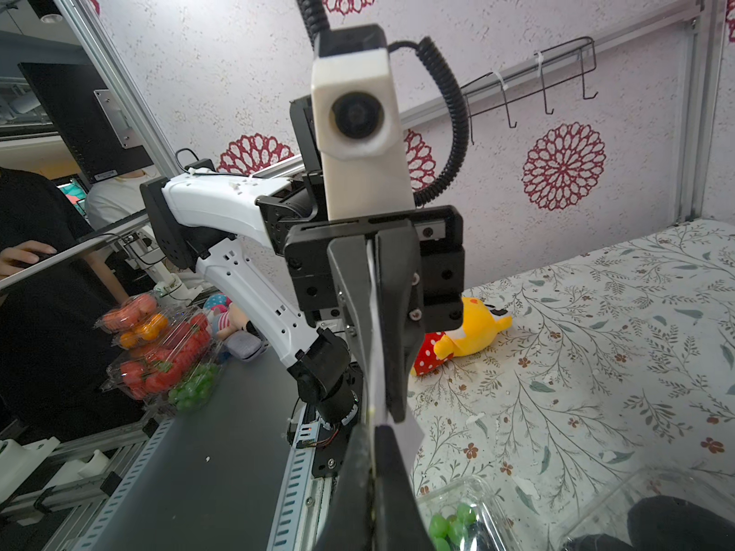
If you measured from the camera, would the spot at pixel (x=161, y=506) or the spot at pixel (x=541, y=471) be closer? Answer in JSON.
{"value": "spot at pixel (x=541, y=471)"}
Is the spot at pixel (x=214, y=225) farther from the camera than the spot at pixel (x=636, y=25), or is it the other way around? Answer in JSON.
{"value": "spot at pixel (x=636, y=25)"}
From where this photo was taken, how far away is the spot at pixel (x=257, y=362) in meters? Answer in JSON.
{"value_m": 0.77}
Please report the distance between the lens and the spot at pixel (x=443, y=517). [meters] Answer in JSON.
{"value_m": 0.32}
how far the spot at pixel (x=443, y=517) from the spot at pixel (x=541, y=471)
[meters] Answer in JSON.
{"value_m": 0.14}
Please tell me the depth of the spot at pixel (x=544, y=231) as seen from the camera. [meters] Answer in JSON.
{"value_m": 0.72}
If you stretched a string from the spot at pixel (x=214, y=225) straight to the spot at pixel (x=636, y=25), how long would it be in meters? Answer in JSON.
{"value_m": 0.75}
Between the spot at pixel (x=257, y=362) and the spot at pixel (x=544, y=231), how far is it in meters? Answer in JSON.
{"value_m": 0.75}
